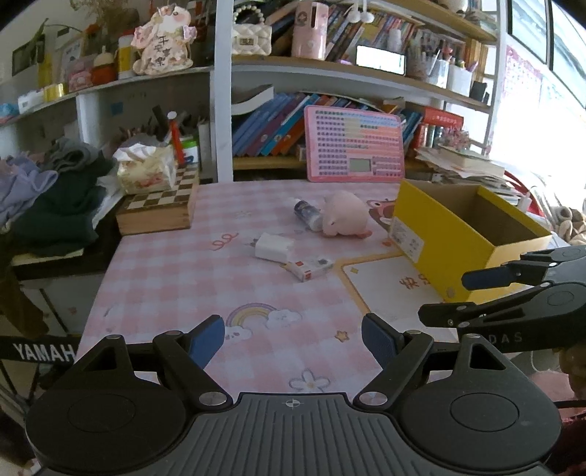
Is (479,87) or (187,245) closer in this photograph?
(187,245)

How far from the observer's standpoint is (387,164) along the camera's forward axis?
0.76 m

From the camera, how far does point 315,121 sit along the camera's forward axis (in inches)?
26.98

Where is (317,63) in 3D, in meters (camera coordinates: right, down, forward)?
(0.060, -0.485, 0.579)

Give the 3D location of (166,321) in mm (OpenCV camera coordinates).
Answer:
(-158, 85, 306)

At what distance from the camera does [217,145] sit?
63.0cm

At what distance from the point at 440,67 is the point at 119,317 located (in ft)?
3.27

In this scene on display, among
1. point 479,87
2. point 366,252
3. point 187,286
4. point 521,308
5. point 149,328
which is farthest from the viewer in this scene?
point 479,87

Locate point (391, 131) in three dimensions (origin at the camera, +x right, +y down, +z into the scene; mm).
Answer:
(301, -374, 749)

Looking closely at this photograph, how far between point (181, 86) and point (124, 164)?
480mm

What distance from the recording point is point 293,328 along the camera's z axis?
1.037 feet

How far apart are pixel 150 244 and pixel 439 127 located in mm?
1038

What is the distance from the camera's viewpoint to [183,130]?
0.72m

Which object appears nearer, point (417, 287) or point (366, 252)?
point (417, 287)

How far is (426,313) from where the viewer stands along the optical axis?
0.620ft

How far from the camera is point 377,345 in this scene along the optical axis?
121 mm

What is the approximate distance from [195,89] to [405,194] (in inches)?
29.93

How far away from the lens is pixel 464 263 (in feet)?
1.05

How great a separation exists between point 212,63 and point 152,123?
0.32m

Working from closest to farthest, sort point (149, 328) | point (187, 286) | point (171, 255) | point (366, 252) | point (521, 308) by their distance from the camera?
1. point (521, 308)
2. point (149, 328)
3. point (187, 286)
4. point (171, 255)
5. point (366, 252)

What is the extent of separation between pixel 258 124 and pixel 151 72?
0.34m

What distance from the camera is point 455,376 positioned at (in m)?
0.06

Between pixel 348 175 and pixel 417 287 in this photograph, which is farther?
pixel 348 175
